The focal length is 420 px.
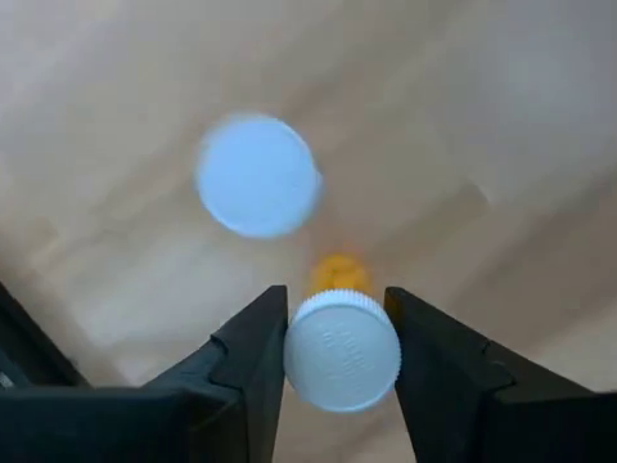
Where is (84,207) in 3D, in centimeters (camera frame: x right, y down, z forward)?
(-8.8, -0.9, 16.2)

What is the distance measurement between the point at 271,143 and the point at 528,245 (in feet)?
0.37

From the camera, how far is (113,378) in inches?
6.94

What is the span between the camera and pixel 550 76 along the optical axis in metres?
0.14

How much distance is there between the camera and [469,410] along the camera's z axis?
62mm

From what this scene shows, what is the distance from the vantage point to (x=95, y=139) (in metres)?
0.16

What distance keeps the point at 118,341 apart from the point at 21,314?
0.132 ft

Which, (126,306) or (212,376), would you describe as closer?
(212,376)

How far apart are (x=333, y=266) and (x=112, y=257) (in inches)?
3.48

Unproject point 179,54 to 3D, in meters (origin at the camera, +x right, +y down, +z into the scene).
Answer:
(-0.046, -0.063, 0.149)

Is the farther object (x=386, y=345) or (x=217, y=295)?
(x=217, y=295)

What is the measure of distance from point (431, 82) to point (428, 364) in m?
0.11

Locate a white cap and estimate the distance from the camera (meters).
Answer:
(339,350), 0.084 meters

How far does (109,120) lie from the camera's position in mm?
155

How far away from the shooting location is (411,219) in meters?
0.16

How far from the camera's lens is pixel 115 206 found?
16.1cm

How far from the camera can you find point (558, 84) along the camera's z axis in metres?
0.14

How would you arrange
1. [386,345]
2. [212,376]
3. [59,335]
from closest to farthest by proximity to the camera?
[212,376]
[386,345]
[59,335]
